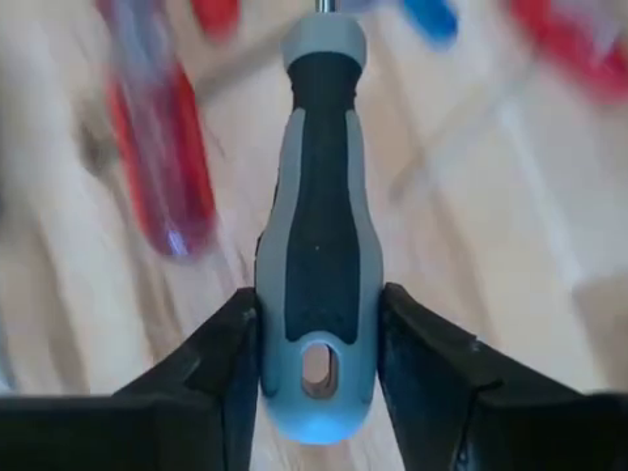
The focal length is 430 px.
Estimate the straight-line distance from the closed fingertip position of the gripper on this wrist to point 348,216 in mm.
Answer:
27

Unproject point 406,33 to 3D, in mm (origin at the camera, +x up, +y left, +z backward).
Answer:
(90, -41, -192)

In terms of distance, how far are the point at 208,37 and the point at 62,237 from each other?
0.10 metres

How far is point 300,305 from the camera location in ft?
0.29

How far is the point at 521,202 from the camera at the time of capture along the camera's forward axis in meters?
0.19

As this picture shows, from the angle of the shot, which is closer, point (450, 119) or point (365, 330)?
point (365, 330)

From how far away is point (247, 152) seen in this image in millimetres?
171

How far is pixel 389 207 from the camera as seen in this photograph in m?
0.18

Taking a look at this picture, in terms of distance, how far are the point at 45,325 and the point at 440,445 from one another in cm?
14.2

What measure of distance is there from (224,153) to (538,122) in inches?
5.49

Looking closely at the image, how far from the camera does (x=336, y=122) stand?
0.10m

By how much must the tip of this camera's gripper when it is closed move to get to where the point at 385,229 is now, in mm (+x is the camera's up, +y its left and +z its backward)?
(20, -28, -67)

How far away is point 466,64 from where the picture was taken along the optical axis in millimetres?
195

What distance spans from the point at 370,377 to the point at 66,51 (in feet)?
0.56

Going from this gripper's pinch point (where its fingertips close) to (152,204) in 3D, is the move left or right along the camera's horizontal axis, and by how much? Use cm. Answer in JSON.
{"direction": "left", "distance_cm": 5.7}

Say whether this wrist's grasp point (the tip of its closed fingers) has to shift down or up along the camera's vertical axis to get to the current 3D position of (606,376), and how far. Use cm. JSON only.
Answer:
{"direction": "down", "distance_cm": 4.0}

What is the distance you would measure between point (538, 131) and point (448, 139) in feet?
0.14

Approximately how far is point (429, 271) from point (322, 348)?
9.8 centimetres

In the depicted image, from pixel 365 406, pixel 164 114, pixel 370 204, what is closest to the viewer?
pixel 365 406

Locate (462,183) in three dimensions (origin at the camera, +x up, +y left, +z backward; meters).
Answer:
(0.022, -0.062, -0.186)

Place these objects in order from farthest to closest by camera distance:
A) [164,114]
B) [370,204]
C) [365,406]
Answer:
[370,204] → [164,114] → [365,406]

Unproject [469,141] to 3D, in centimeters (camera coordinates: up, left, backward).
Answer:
(4.0, -6.7, -18.9)

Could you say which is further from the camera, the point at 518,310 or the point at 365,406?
the point at 518,310

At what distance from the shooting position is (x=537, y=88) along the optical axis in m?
0.20

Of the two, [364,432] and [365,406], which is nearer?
[365,406]

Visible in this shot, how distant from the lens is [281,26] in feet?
0.60

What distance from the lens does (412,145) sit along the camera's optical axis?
0.18 m
